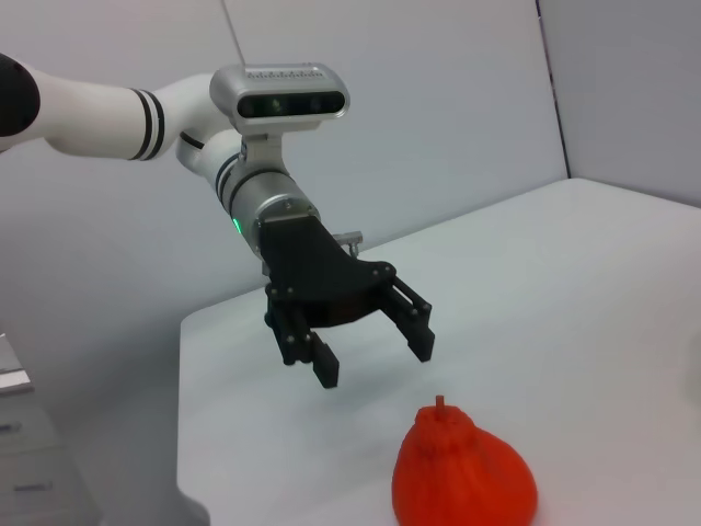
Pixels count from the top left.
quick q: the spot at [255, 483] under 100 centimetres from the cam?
Yes
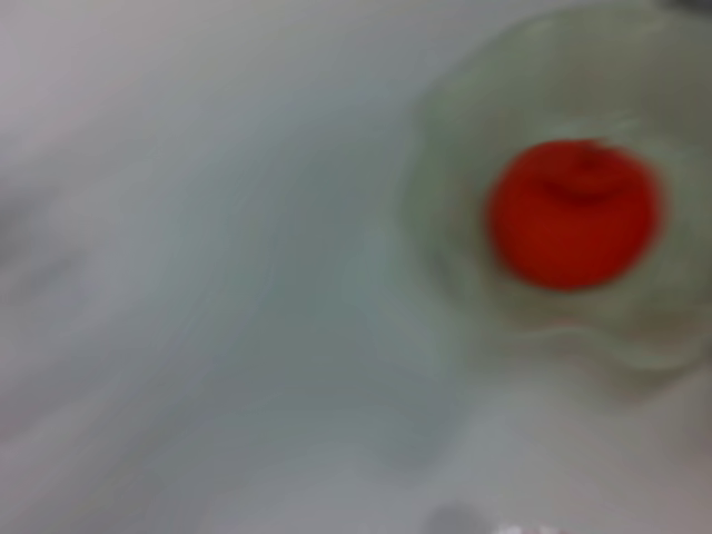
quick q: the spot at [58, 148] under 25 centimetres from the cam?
No
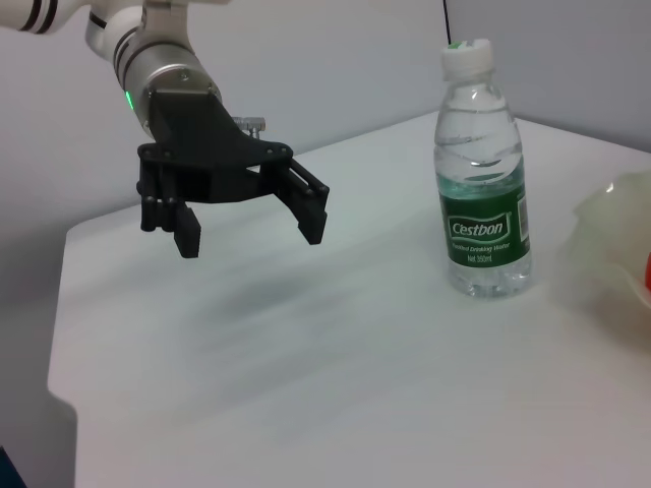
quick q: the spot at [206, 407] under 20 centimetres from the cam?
No
